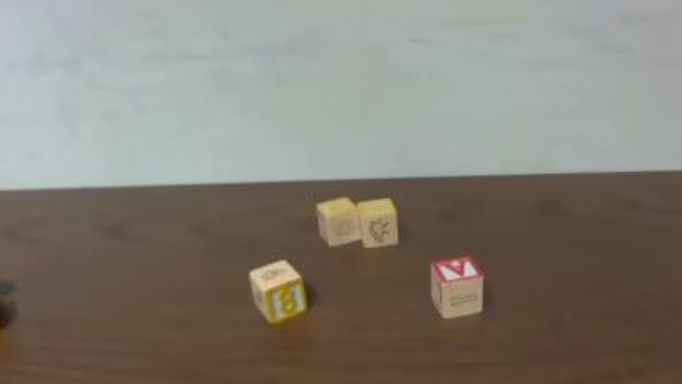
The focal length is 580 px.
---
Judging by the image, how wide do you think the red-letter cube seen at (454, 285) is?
~1.4 inches
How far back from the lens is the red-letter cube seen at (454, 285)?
~15.2 inches
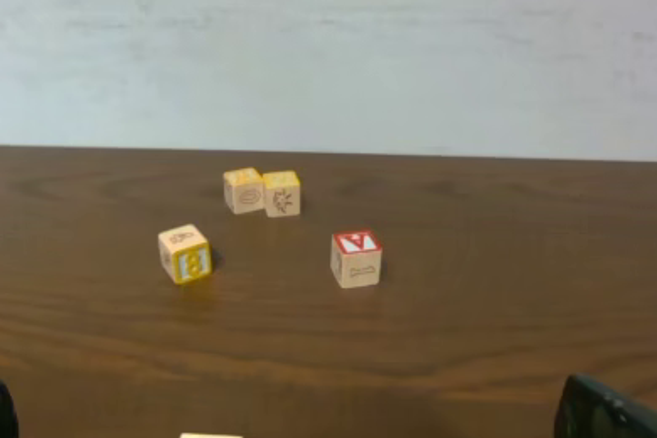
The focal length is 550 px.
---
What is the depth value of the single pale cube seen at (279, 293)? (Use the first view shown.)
~15.7 inches
